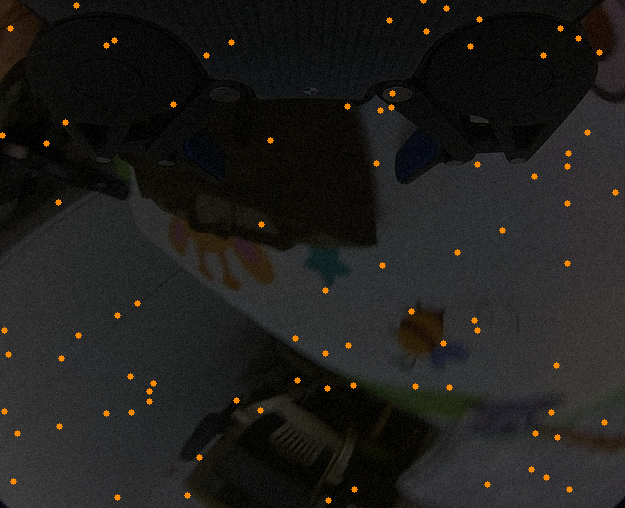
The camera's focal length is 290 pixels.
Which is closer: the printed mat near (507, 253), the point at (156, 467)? The printed mat near (507, 253)
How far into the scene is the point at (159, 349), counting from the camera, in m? 0.928m
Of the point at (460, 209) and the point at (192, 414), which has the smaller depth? The point at (460, 209)
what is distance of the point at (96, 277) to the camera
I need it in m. 0.684m
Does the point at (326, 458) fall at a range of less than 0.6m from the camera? No
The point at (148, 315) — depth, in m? 0.871m
